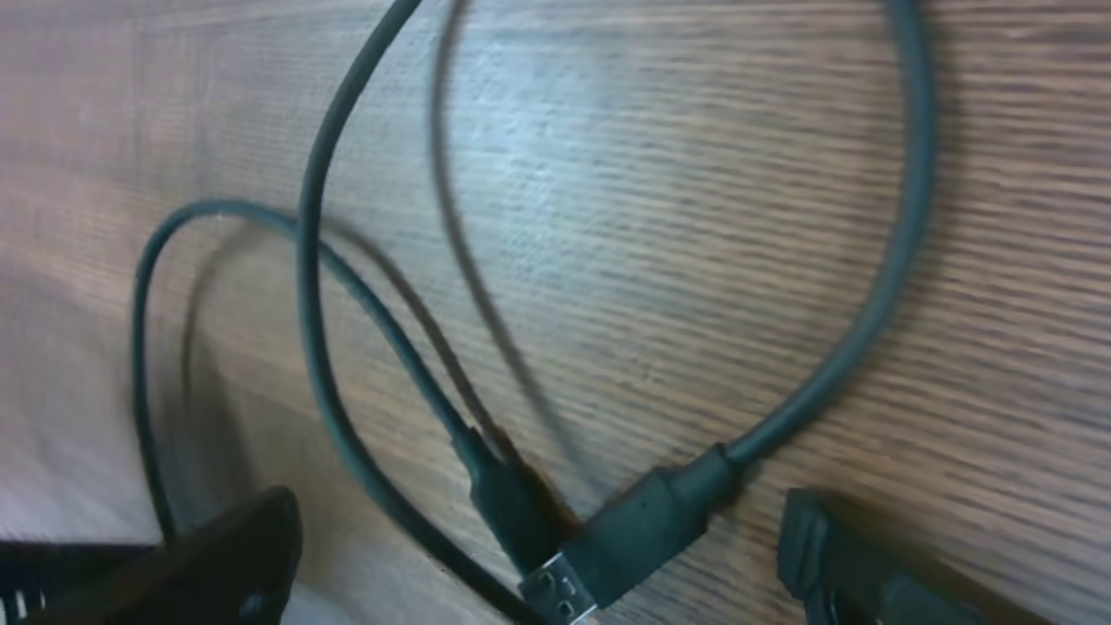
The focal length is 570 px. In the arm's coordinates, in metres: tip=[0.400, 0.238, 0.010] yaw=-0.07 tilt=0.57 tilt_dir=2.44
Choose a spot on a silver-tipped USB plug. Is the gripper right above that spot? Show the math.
Silver-tipped USB plug: pixel (618, 542)
Going straight down, the gripper lands at: (602, 469)
Gap right in the image ≈ 0.007 m
Gap up in the image ≈ -0.011 m
Image right, in the arm's axes = (cos(yaw), sin(yaw)) = (cos(-0.07), sin(-0.07)) = (0.998, -0.070)
Image up, in the arm's axes = (-sin(yaw), cos(yaw)) = (0.070, 0.998)
Move = gap right × image right + gap up × image up = 0.007 × (0.998, -0.070) + (-0.011) × (0.070, 0.998) = (0.006, -0.011) m
Target = tip + move = (0.400, 0.238) + (0.006, -0.011) = (0.406, 0.227) m
Distance to move = √(0.006² + (-0.011)²) = 0.013 m
Lined up (within 0.02 m)? 0.013 < 0.02, so yes
